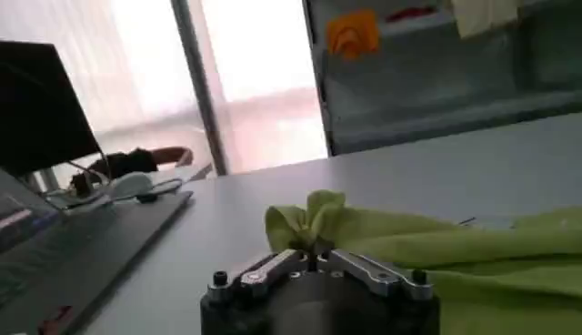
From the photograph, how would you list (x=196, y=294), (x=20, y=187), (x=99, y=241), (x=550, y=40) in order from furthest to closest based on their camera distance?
(x=550, y=40), (x=20, y=187), (x=99, y=241), (x=196, y=294)

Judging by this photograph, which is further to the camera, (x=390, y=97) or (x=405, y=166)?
(x=390, y=97)

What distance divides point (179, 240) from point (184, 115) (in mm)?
1602

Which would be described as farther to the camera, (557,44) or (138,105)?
(138,105)

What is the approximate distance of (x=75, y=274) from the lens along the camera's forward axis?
1.083 ft

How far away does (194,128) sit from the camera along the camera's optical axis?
1861mm

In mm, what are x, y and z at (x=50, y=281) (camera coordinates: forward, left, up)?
(325, 264, -121)

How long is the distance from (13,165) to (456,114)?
1.376 meters

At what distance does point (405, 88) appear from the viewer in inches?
57.25

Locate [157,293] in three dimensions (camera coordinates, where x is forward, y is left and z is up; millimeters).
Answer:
(285, 128, -117)

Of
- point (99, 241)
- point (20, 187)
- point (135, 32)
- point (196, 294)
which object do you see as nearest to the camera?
point (196, 294)

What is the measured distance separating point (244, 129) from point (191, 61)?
0.491 m

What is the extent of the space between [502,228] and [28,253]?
581 mm

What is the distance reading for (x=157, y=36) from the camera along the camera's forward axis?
68.01 inches

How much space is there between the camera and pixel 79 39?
177.3 cm

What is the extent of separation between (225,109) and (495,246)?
1723 mm

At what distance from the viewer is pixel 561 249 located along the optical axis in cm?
22.5

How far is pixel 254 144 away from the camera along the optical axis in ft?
6.040

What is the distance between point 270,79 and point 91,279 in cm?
153.9

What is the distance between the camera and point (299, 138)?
5.872 ft

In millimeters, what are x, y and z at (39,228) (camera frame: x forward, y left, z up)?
(509, 432, -99)

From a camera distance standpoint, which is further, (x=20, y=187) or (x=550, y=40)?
(x=550, y=40)

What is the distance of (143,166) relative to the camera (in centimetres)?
167.3
